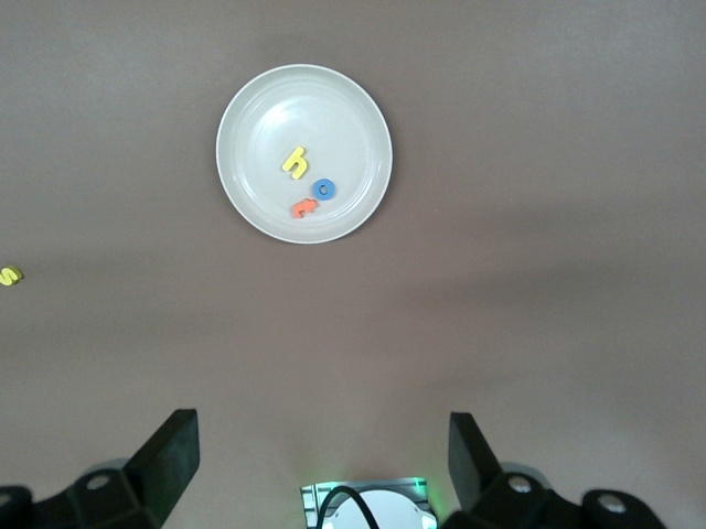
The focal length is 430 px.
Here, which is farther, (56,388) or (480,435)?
(56,388)

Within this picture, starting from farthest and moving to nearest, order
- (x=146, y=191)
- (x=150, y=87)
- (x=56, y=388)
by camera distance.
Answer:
(x=56, y=388)
(x=146, y=191)
(x=150, y=87)

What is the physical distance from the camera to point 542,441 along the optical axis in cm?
64.2

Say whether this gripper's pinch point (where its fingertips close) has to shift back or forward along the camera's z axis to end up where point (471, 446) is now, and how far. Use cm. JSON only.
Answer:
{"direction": "back", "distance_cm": 4.1}

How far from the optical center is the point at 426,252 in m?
0.546

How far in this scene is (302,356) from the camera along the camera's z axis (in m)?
0.592

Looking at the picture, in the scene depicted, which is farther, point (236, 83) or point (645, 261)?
point (645, 261)

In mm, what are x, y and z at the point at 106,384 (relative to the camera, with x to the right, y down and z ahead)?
(-355, 168, 602)

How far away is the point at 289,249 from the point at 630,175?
430 millimetres

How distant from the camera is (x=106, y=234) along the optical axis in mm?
532

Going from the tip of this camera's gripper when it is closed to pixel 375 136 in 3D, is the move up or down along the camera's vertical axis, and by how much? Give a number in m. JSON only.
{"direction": "up", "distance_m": 0.208}

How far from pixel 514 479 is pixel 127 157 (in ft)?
1.759

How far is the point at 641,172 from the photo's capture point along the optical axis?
516mm

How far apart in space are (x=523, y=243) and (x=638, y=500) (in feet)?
1.568

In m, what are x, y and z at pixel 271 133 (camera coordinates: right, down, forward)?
(-0.096, -0.152, 0.490)

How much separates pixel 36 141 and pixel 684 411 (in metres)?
0.945

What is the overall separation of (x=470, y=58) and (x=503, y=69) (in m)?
0.040

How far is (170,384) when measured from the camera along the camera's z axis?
0.604 meters

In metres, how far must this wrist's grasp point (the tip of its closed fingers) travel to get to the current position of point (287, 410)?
0.489

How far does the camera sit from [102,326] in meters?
0.574

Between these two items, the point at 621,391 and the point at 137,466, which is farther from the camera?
the point at 621,391

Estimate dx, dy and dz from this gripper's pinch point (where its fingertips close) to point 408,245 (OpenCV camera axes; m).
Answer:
(0.078, -0.086, 0.378)

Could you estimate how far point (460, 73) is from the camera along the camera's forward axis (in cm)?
47.9

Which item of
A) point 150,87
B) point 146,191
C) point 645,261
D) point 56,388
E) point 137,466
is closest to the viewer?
point 137,466

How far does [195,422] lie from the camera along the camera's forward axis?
15.1cm

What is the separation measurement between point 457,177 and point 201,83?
1.034 feet

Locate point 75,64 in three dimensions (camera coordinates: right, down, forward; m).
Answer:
(-0.311, -0.224, 0.469)
